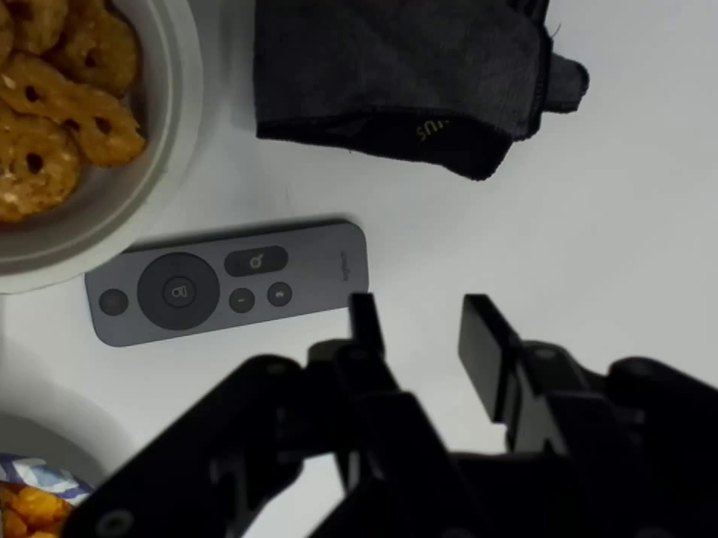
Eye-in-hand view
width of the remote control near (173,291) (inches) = 1.8
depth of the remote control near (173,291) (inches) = 10.7
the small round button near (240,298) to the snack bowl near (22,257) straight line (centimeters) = 10.4
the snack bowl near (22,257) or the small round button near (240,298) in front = snack bowl
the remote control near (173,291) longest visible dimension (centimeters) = 14.0
